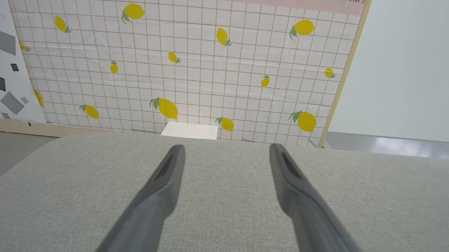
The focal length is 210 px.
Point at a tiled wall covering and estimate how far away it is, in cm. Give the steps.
Position in the image: (210, 84)
Endpoints: (24, 54), (339, 79)
Apparent size = sqrt((339 - 24)^2 + (79 - 54)^2) = 316 px
Actual size: about 126.2 cm
Distance = focal length * actual size / apparent size = 210 * 126.2 / 316 = 83.9 cm
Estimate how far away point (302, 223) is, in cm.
7.0
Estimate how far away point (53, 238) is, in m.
0.209
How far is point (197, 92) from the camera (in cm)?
87.1
